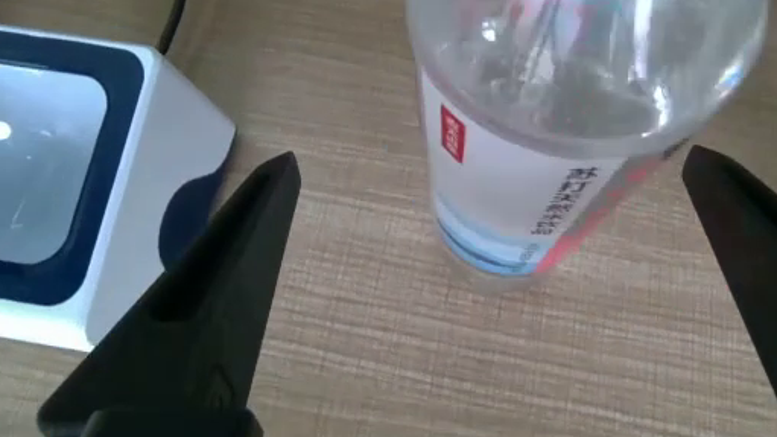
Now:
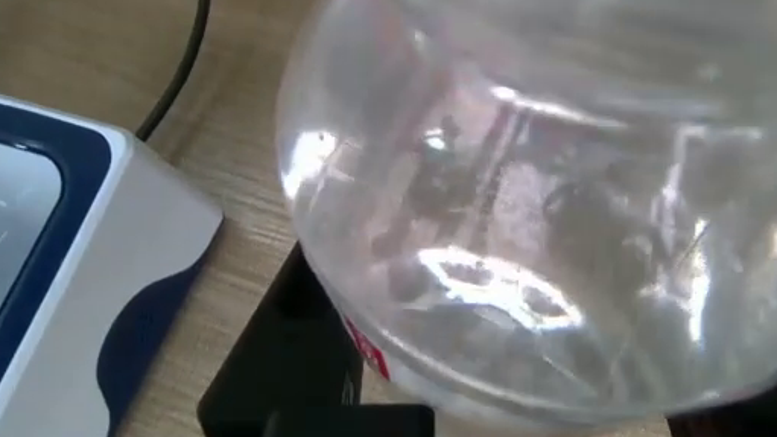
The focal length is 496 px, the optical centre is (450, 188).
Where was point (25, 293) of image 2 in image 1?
[95, 185]
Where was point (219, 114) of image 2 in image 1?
[214, 45]
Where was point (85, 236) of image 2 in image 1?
[135, 135]
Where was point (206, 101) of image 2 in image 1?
[200, 35]
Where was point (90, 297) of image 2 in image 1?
[145, 188]
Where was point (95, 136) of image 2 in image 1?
[126, 54]
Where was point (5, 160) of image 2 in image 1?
[48, 87]
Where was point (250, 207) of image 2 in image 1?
[256, 121]
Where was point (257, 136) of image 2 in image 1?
[252, 60]
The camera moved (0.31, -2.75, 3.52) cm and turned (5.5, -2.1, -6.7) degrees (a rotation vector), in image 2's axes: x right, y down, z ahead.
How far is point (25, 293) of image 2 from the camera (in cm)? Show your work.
In image 1: (95, 185)
Lens distortion: small
Corrected for the turn = (95, 185) rotated by (-5.5, 2.1, 6.7) degrees = (122, 193)
Parallax in y = 193 - 293 = -100 px
Pixels from centre = 193 - 188 = 5 px
Depth = (focal length * move down - pixels from centre * move ahead) / parallax = (496 * (-2.75) - 5 * 3.52) / (-100) = (-1364 - 17.6) / (-100) = -1381.6 / (-100) = 13.8 cm
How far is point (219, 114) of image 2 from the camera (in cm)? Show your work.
In image 1: (214, 45)
Lens distortion: small
Corrected for the turn = (214, 45) rotated by (-5.5, 2.1, 6.7) degrees = (256, 73)
Parallax in y = 73 - 114 = -41 px
Pixels from centre = 73 - 188 = -115 px
Depth = (focal length * move down - pixels from centre * move ahead) / parallax = (496 * (-2.75) - (-115) * 3.52) / (-41) = (-1364 - (-404.8)) / (-41) = -959.2 / (-41) = 23.4 cm
